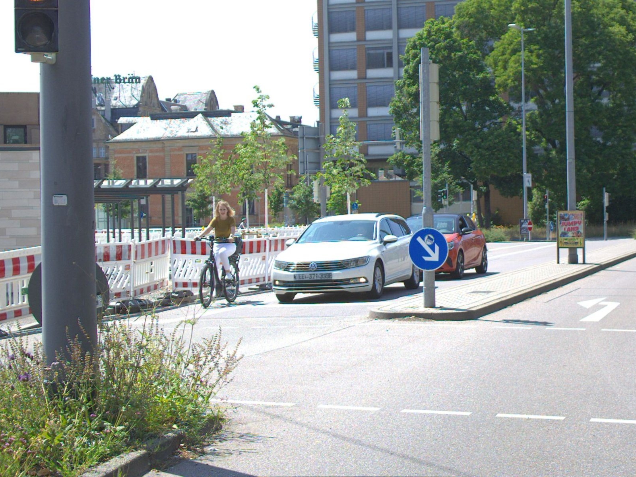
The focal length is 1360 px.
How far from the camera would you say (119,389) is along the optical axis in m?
8.61

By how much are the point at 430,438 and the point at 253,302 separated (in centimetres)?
1492

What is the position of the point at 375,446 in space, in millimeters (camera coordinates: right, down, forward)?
(372, 1347, 8894)

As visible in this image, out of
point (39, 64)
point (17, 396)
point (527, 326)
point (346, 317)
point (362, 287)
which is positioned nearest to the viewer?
point (17, 396)

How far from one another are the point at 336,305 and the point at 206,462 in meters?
14.1

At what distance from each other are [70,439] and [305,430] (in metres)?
2.27

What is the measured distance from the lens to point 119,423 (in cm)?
813

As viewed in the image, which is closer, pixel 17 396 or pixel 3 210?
pixel 17 396

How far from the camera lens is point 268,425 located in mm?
9689

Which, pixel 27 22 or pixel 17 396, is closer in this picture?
pixel 17 396

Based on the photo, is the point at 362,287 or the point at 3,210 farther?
the point at 3,210

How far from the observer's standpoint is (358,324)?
18.3 meters

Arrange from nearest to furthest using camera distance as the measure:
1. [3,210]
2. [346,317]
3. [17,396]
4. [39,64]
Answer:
1. [17,396]
2. [39,64]
3. [346,317]
4. [3,210]

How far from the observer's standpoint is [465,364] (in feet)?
44.4

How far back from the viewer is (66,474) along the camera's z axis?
717 centimetres

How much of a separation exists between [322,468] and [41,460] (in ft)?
6.29

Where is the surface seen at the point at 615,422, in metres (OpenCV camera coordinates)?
(2.19, 1.34, 9.97)

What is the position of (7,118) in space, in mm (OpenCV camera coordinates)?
(-14444, -5562, 63525)

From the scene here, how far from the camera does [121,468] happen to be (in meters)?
7.54

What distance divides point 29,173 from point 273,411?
1731 centimetres

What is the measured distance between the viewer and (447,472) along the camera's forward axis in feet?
26.3

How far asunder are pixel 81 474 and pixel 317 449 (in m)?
1.97

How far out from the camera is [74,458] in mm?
7574
